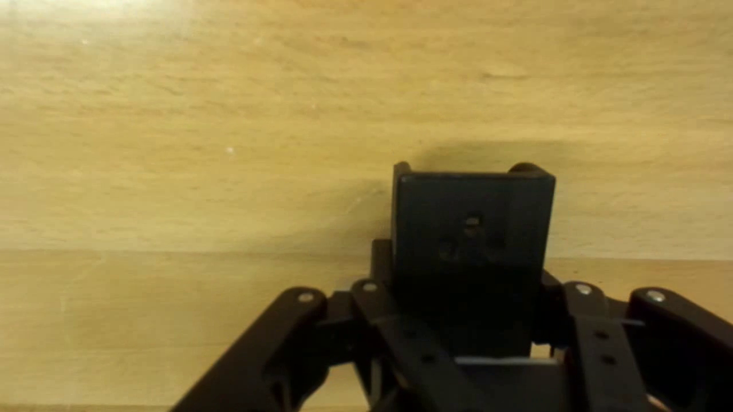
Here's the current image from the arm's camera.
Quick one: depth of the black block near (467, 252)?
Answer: 4.9 in
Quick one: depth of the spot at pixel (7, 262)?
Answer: 7.1 in
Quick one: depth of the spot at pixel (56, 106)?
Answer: 5.9 in
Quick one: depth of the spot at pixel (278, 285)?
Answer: 7.4 in
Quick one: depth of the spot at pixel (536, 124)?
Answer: 6.1 in
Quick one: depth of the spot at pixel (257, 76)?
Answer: 5.8 in
